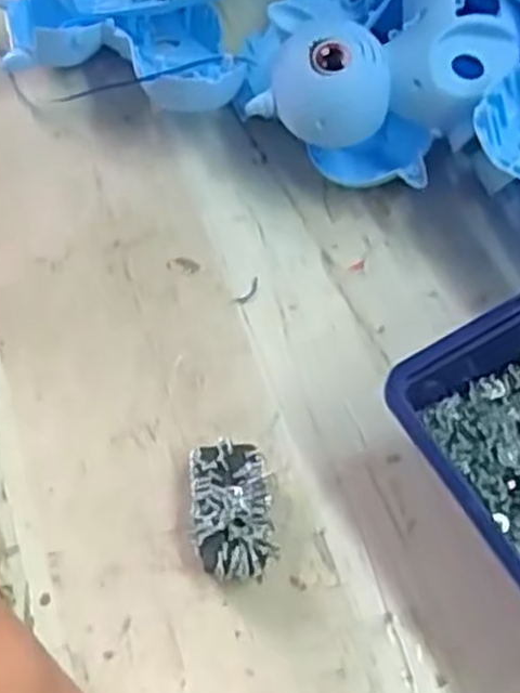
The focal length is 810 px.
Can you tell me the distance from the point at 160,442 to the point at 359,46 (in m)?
0.212

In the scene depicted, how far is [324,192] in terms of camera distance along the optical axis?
1.420 ft

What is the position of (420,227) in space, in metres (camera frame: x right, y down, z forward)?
(0.084, -0.063, 0.432)

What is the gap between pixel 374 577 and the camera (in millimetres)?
347

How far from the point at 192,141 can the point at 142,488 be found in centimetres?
20.1

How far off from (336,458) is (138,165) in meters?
0.194

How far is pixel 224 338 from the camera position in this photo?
390 mm

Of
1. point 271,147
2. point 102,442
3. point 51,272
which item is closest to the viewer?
point 102,442

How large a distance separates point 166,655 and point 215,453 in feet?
0.260

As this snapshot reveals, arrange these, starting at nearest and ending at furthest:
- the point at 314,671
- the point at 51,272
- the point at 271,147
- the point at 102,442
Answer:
the point at 314,671
the point at 102,442
the point at 51,272
the point at 271,147

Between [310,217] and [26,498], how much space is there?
0.200m

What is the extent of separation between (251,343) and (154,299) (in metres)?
0.053

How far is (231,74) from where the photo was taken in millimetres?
406

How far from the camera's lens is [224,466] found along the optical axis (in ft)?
1.139

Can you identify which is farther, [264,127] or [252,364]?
[264,127]

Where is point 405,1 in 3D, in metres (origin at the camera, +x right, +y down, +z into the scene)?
(0.079, -0.186, 0.428)

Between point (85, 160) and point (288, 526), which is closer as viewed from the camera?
point (288, 526)

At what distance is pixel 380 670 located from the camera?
12.97 inches

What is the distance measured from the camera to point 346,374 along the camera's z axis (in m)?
0.386

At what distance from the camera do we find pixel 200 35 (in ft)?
1.577

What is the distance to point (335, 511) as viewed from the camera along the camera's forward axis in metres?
0.358

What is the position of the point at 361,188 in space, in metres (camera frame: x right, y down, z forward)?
(0.053, -0.084, 0.431)
